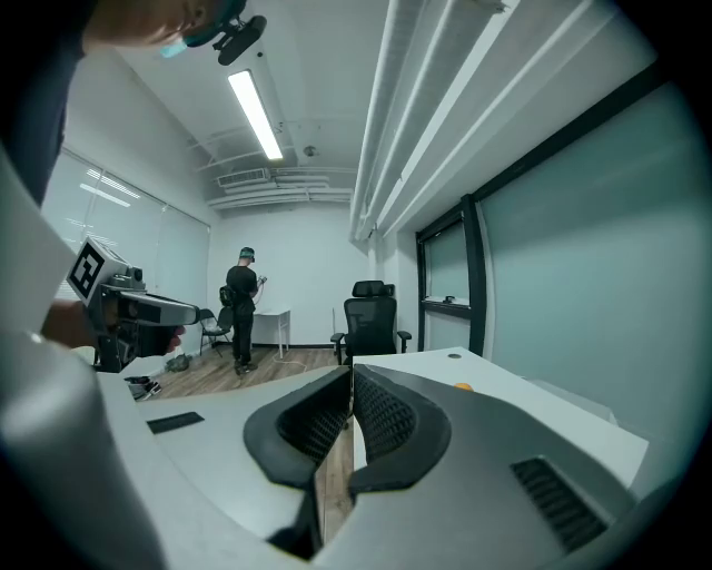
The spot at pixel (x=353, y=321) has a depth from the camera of 1.66 m.
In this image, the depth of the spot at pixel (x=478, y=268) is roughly 1.06 m.
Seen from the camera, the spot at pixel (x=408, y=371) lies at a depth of 0.64 m.
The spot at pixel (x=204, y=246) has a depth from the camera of 2.52 m.
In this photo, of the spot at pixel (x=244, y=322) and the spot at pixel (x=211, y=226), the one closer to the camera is the spot at pixel (x=244, y=322).
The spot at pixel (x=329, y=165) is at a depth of 2.69 m.
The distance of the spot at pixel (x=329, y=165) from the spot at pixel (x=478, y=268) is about 2.92 m.
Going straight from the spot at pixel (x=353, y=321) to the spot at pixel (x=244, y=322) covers 1.55 m.
